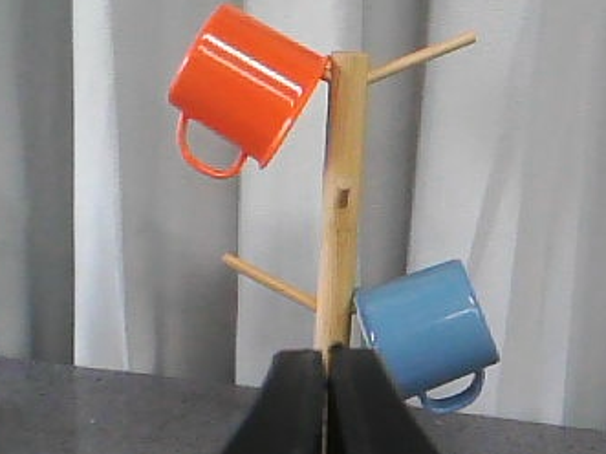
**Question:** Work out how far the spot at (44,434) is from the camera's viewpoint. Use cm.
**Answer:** I'd say 66.0 cm.

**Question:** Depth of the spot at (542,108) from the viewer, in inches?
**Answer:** 24.5 in from the camera.

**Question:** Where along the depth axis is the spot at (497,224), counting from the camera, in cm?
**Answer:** Its depth is about 65.4 cm.

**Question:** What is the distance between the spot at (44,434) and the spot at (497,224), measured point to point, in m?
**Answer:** Approximately 0.360 m.

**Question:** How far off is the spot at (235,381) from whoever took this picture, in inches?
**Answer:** Maybe 30.1 in.

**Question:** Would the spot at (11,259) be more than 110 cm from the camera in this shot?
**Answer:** No

